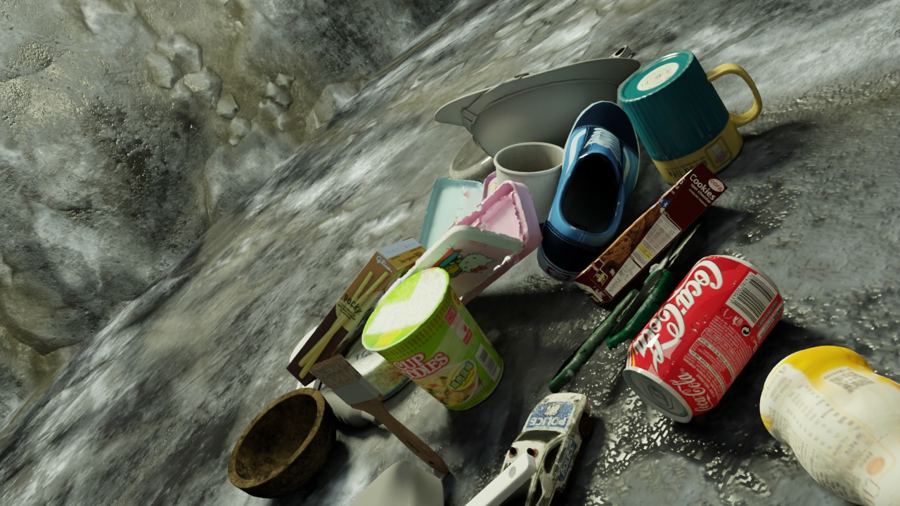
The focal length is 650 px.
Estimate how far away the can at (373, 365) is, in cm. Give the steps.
Opposite edges: (352, 345), (399, 391)
Real size across the view ≈ 7.3 cm
Size in pixels = √((399 - 352)² + (391 - 345)²) = 66 px
Depth = focal length · real size / size in pixels = 650 · 7.3 / 66 = 71.9 cm
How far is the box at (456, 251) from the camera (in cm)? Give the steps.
Opposite edges: (384, 296), (517, 183)
Real size across the view ≈ 17.8 cm
Size in pixels = √((517 - 384)² + (296 - 183)²) = 175 px
Depth = focal length · real size / size in pixels = 650 · 17.8 / 175 = 66.1 cm
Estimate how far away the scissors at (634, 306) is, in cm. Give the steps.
Opposite edges: (701, 222), (550, 391)
Real size across the view ≈ 18.5 cm
Size in pixels = √((701 - 550)² + (391 - 222)²) = 227 px
Depth = focal length · real size / size in pixels = 650 · 18.5 / 227 = 53.0 cm
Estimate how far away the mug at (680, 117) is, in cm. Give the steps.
Opposite edges: (662, 56), (725, 168)
Real size across the view ≈ 12.5 cm
Size in pixels = √((725 - 662)² + (168 - 56)²) = 129 px
Depth = focal length · real size / size in pixels = 650 · 12.5 / 129 = 63.0 cm
